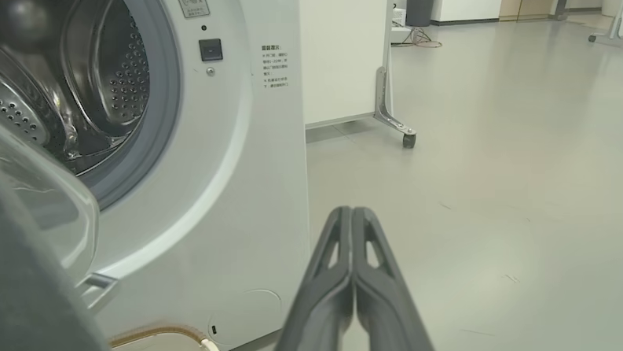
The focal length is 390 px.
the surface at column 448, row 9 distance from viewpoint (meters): 3.20
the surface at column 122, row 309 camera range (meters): 0.49
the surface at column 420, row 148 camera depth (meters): 1.29
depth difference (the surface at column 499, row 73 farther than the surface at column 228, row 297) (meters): 1.51
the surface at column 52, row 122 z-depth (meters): 0.68
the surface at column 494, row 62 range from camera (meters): 2.29
